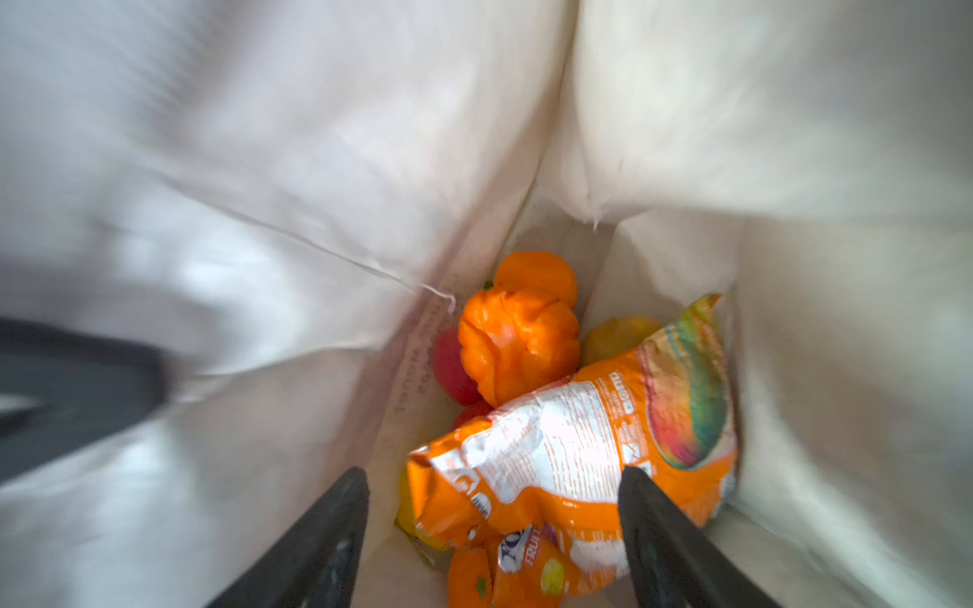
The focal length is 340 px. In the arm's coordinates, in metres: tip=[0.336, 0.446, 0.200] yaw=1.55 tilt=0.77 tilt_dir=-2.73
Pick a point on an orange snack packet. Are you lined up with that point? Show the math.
Orange snack packet: at (574, 452)
Spot straight below the gripper: (539, 446)
Gap right in the picture ≈ 0.014 m
Gap up in the picture ≈ -0.002 m
Picture right, in the arm's axes = (cos(yaw), sin(yaw)) = (cos(1.55), sin(1.55)) = (0.021, 1.000)
Picture up, in the arm's axes = (-sin(yaw), cos(yaw)) = (-1.000, 0.021)
Move = gap right × picture right + gap up × picture up = 0.014 × (0.021, 1.000) + (-0.002) × (-1.000, 0.021) = (0.002, 0.014) m
Target = tip + move = (0.336, 0.446) + (0.002, 0.014) = (0.338, 0.460) m
Distance to move = √(0.002² + 0.014²) = 0.014 m
Lined up (within 0.02 m)? 0.014 < 0.02, so yes
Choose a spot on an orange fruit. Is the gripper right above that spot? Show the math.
Orange fruit: at (518, 342)
Spot straight below the gripper: (539, 446)
Gap right in the picture ≈ -0.016 m
Gap up in the picture ≈ 0.045 m
Picture right, in the arm's axes = (cos(yaw), sin(yaw)) = (cos(1.55), sin(1.55)) = (0.021, 1.000)
Picture up, in the arm's axes = (-sin(yaw), cos(yaw)) = (-1.000, 0.021)
Move = gap right × picture right + gap up × picture up = -0.016 × (0.021, 1.000) + 0.045 × (-1.000, 0.021) = (-0.045, -0.015) m
Target = tip + move = (0.336, 0.446) + (-0.045, -0.015) = (0.291, 0.431) m
Distance to move = √((-0.045)² + (-0.015)²) = 0.047 m
Lined up (within 0.02 m)? 0.047 ≥ 0.02, so no
